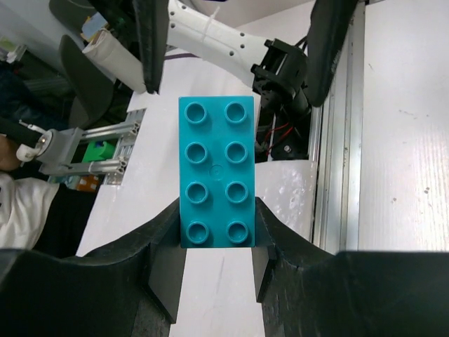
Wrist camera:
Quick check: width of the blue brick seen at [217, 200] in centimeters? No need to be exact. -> 3
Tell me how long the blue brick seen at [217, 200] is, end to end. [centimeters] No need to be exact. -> 6
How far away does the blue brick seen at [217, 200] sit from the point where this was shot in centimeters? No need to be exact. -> 11
